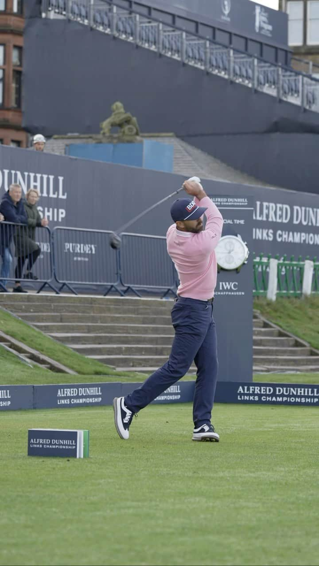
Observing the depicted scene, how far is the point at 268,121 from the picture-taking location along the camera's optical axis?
42.7 metres

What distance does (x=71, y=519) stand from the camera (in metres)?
5.21

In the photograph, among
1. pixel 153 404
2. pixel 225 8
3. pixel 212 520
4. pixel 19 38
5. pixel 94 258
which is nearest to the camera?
pixel 212 520

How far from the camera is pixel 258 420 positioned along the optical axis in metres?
11.3

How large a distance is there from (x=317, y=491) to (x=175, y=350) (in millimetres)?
2874

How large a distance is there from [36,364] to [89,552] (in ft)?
39.9

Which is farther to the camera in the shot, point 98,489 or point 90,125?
point 90,125

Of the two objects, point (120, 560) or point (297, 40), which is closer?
point (120, 560)

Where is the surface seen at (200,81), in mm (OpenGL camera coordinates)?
(1523, 7499, -42562)

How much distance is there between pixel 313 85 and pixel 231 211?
1028 inches

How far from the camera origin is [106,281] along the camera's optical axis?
80.0 feet

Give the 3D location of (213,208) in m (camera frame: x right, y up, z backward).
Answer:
(0.43, 0.59, -9.12)

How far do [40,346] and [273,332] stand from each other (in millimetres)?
8999

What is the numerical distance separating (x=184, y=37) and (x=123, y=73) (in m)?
3.08

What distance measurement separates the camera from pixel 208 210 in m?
9.10

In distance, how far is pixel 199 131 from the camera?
4378cm

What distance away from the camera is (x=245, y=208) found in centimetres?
1534

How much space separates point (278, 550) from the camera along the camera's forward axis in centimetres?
462

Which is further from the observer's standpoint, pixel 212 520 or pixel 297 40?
pixel 297 40

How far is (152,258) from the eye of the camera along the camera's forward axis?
24891mm

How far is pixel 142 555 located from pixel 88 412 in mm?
7854

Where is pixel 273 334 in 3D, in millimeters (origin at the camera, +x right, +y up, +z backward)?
(2544, -1155, -25641)

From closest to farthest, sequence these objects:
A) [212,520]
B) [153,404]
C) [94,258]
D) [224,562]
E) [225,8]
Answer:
[224,562], [212,520], [153,404], [94,258], [225,8]
